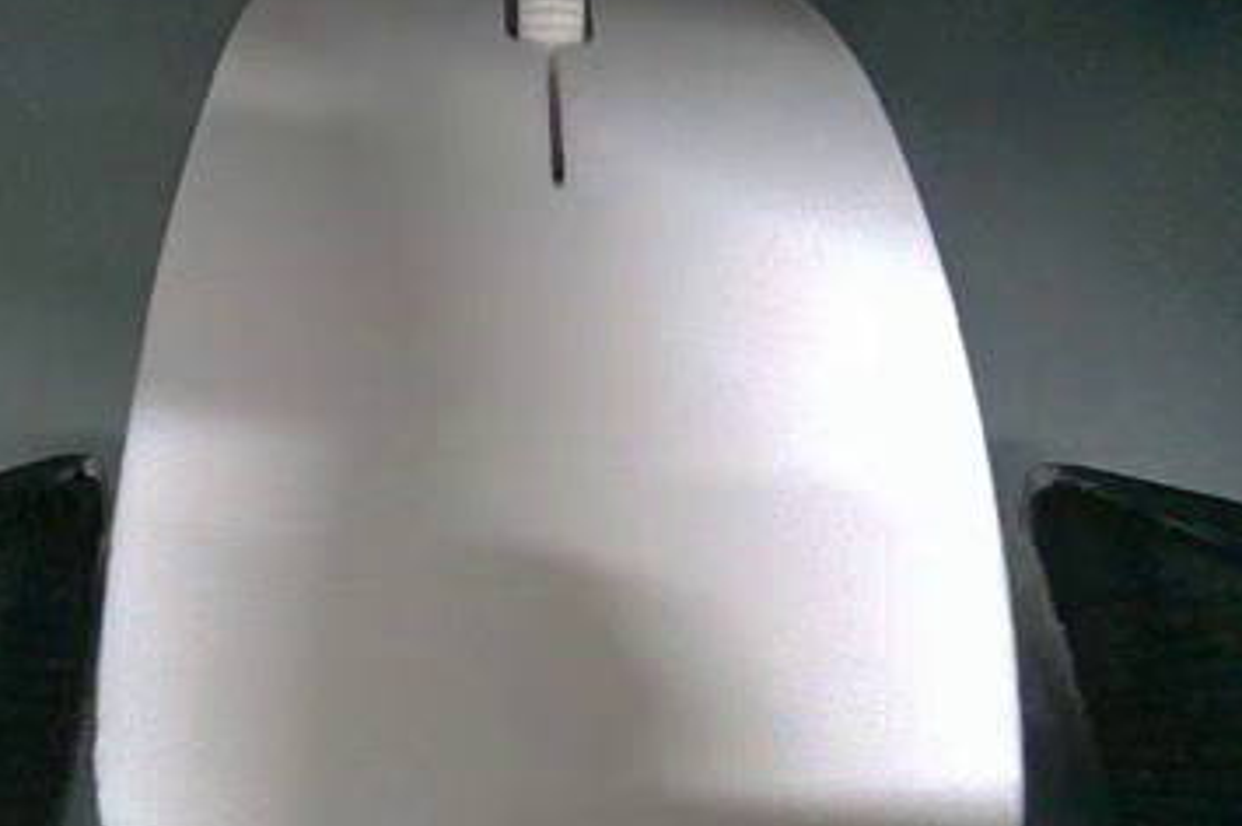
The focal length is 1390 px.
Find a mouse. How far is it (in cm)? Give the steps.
Location: (558, 701)
Opposite edges: (116, 492), (1003, 551)
Apparent span = √((1003 - 116)² + (551 - 492)²) = 889 px
Actual span ≈ 5.6 cm
Distance = focal length · actual span / apparent span = 1390 · 5.6 / 889 = 8.8 cm
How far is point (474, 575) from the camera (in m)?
0.084
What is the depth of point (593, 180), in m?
0.104
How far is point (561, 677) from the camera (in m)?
0.080
